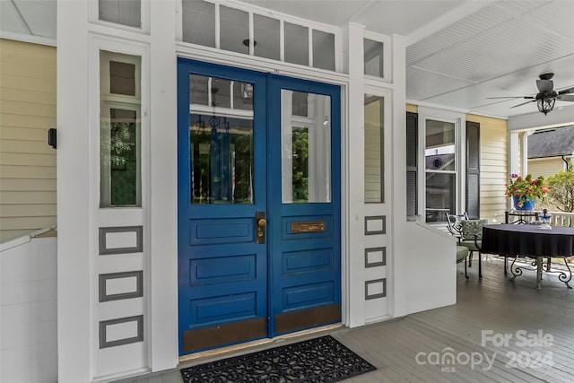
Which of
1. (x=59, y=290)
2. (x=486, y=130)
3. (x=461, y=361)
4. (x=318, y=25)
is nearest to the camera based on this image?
(x=59, y=290)

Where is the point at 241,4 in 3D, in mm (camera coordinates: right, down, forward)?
(-395, -1635, 2785)

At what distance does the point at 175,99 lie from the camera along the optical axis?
8.14 ft

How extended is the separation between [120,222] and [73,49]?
124 cm

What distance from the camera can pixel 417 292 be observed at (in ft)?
12.0

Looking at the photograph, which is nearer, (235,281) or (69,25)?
(69,25)

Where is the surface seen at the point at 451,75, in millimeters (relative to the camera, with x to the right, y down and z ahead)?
(2480, -1743, 4812)

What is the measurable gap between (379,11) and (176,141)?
223 centimetres

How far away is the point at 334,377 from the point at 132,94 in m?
2.61

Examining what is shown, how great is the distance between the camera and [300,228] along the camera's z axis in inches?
121

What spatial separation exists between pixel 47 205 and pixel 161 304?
6.46 ft

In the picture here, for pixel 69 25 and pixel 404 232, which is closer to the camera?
pixel 69 25

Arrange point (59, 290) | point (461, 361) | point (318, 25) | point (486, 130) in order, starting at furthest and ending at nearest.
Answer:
point (486, 130), point (318, 25), point (461, 361), point (59, 290)

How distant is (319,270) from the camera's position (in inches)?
125

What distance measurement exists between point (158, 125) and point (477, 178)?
6.77 metres

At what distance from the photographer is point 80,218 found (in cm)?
221

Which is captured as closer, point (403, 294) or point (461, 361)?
point (461, 361)

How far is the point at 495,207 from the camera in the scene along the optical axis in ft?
23.7

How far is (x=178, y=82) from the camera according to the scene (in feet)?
8.43

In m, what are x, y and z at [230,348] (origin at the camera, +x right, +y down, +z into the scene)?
(-0.48, 1.34, 2.74)

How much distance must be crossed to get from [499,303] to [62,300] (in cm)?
451

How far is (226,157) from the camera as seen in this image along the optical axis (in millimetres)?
2807

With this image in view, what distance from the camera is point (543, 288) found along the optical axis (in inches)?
179
